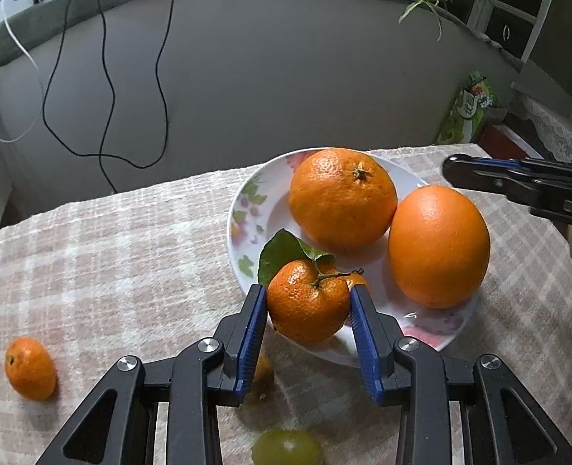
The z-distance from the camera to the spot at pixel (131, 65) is 13 inches.
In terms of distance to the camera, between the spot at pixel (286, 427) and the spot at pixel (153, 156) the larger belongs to the spot at pixel (153, 156).
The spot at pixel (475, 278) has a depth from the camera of 5 inches.
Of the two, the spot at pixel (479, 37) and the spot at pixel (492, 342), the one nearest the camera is the spot at pixel (492, 342).
